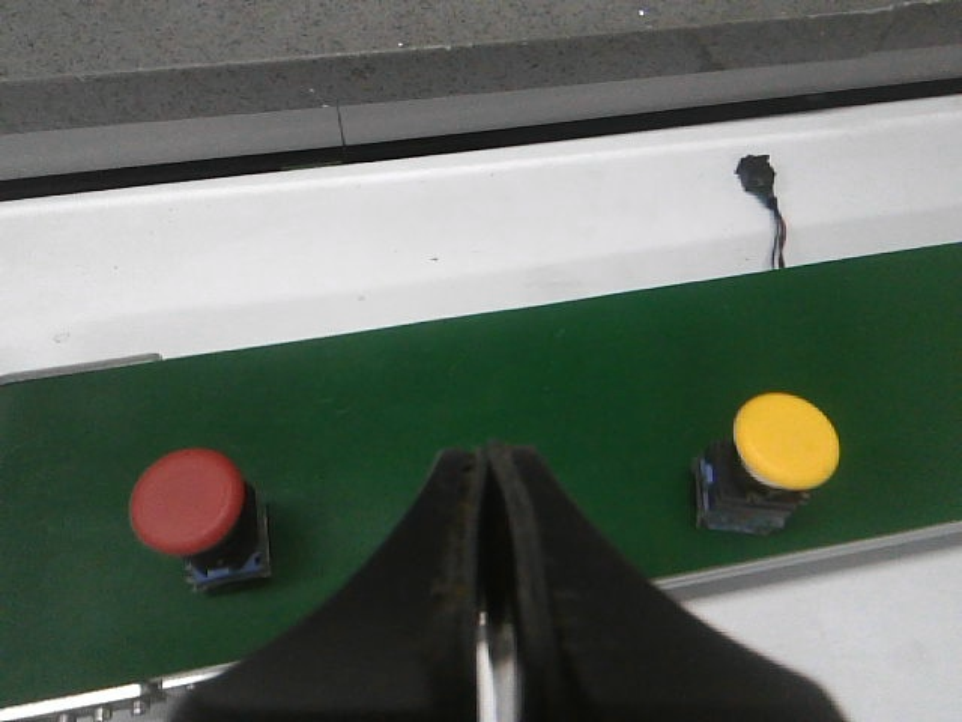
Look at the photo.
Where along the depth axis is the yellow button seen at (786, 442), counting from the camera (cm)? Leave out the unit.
27.4
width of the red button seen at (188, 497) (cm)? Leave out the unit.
3.7
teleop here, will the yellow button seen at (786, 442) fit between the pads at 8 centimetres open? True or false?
True.
